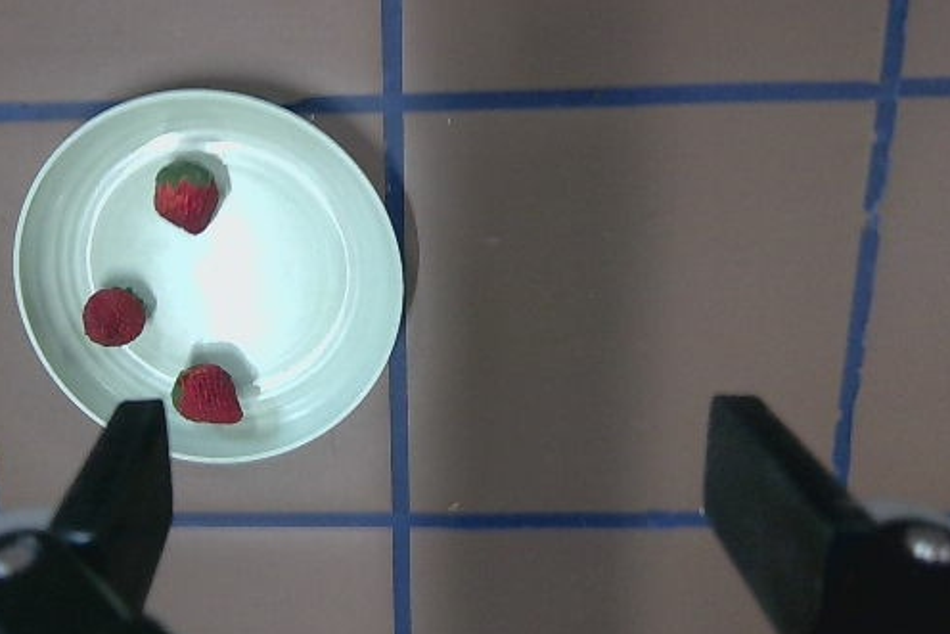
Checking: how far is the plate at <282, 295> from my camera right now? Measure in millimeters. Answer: 466
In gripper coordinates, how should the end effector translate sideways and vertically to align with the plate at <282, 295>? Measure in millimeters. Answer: left: 65 and down: 70
